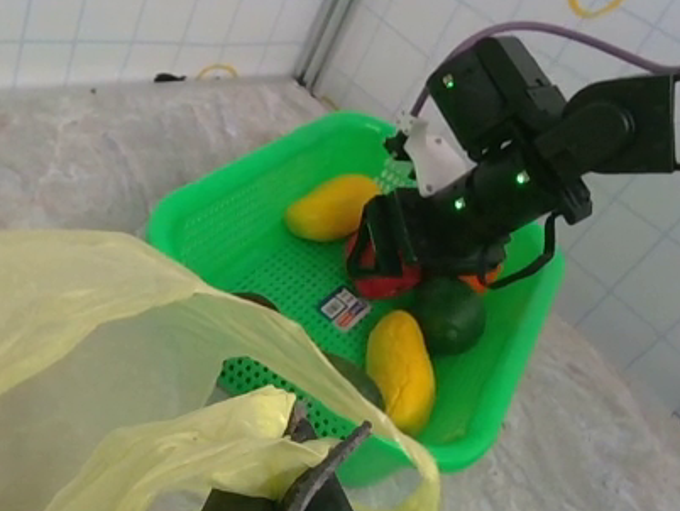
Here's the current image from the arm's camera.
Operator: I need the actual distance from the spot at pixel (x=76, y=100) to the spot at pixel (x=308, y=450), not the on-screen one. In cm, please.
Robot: 66.9 cm.
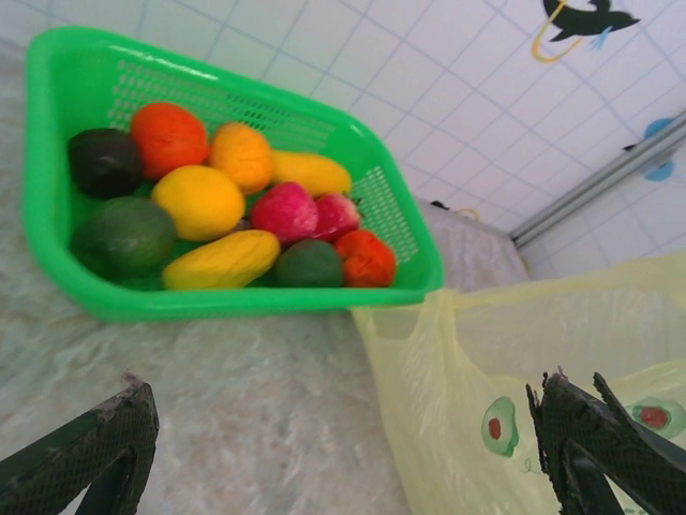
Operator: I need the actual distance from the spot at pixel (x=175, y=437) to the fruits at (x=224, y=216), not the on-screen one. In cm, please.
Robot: 18.7 cm.
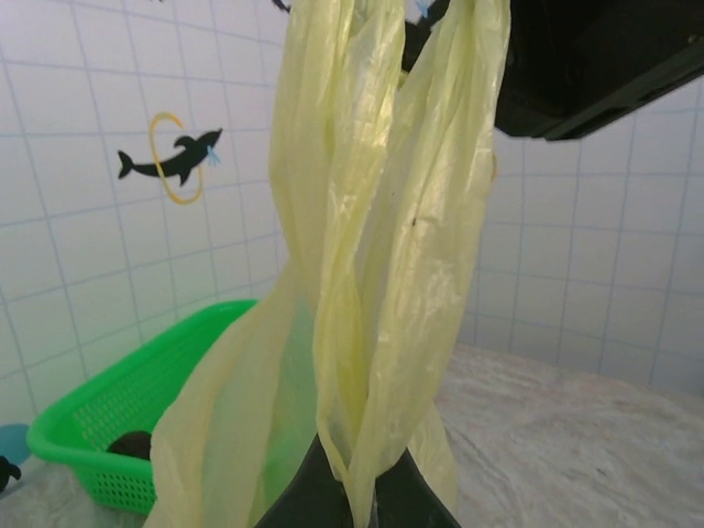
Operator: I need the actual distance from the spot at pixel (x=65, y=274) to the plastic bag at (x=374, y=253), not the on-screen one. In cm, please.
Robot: 55.8 cm.
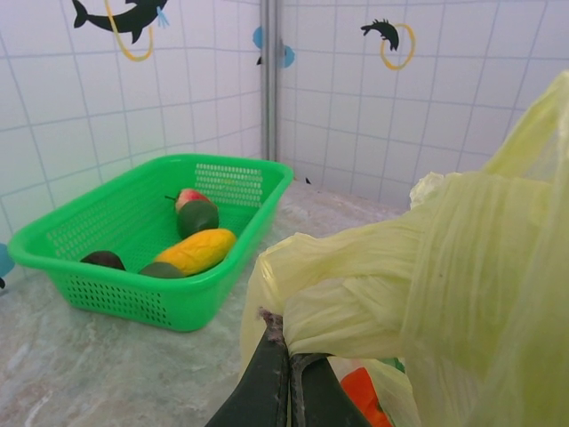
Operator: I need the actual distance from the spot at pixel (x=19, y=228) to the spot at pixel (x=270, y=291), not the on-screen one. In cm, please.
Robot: 53.4 cm.
